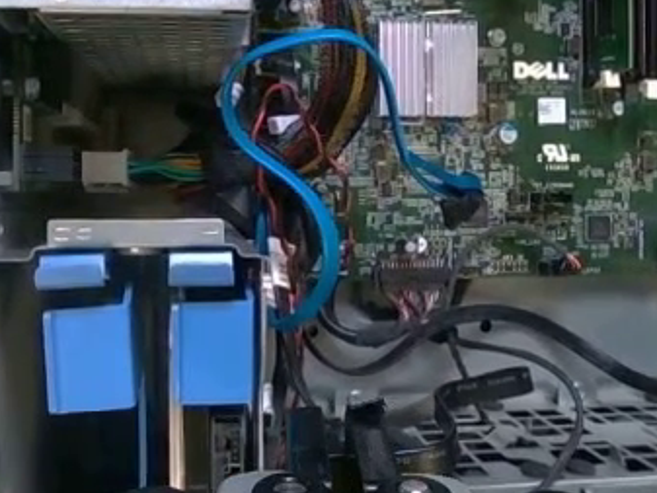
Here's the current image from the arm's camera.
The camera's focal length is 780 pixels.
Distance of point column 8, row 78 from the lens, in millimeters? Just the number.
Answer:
195
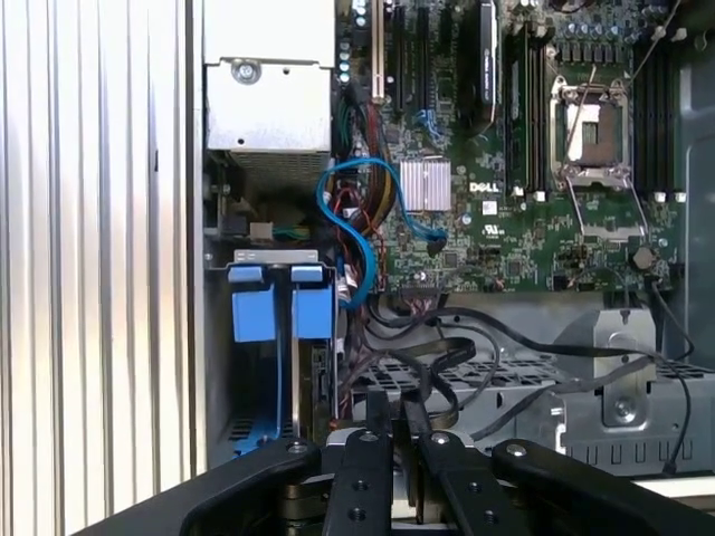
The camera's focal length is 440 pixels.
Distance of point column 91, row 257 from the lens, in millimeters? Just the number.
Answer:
362
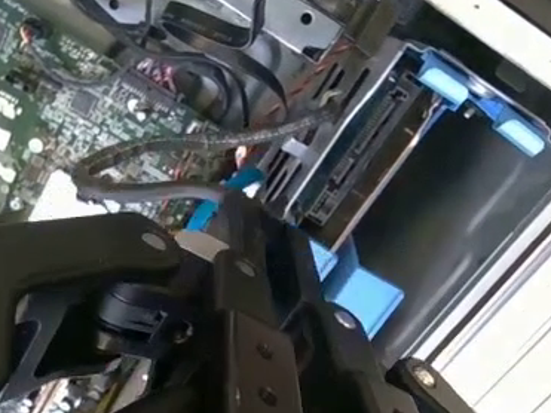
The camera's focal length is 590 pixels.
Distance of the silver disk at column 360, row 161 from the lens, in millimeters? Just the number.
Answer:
210
